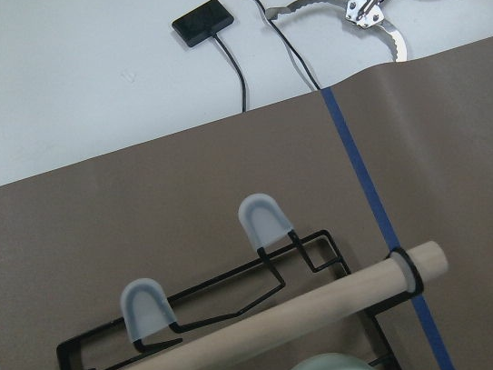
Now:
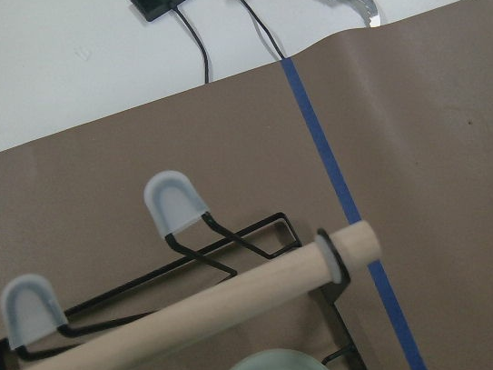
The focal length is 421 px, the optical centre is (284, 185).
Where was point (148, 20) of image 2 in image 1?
[189, 46]
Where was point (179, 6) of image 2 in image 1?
[218, 34]
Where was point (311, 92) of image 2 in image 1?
[350, 120]
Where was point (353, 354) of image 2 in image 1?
[392, 362]
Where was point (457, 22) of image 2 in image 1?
[483, 58]
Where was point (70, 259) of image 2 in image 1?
[129, 268]
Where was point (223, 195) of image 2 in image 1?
hidden
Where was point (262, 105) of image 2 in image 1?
[304, 131]
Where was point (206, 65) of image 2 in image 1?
[244, 91]
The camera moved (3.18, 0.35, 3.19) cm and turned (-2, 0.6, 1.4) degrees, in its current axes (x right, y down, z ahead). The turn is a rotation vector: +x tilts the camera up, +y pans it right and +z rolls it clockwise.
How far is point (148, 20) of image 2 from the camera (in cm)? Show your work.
Match in image 1: (189, 46)
Lens distortion: small
Without the rotation = (189, 46) rotated by (2, -0.6, -1.4) degrees = (180, 32)
Shift in x = 180 − 148 = 32 px
Pixels from centre = 180 − 284 = -104 px
Depth = (focal length × move right − pixels from centre × move ahead) / shift = (421 × 3.18 − (-104) × 3.19) / 32 = (1338.78 − (-331.76)) / 32 = 1670.54 / 32 = 52.2 cm
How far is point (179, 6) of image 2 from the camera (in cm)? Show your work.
Match in image 1: (218, 34)
Lens distortion: small
Without the rotation = (218, 34) rotated by (2, -0.6, -1.4) degrees = (209, 19)
Shift in x = 209 − 179 = 30 px
Pixels from centre = 209 − 284 = -75 px
Depth = (focal length × move right − pixels from centre × move ahead) / shift = (421 × 3.18 − (-75) × 3.19) / 30 = (1338.78 − (-239.25)) / 30 = 1578.03 / 30 = 52.6 cm
